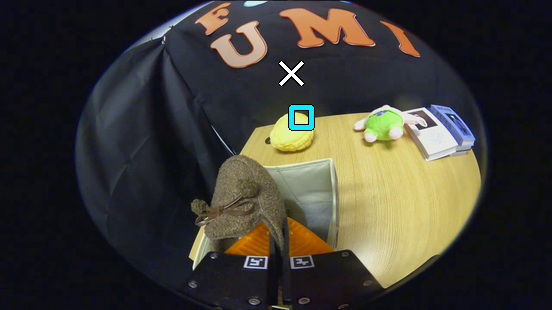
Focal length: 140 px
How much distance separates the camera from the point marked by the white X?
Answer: roughly 53.5cm
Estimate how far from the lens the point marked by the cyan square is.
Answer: roughly 47.3cm
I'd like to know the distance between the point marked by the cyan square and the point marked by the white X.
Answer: roughly 30.1cm
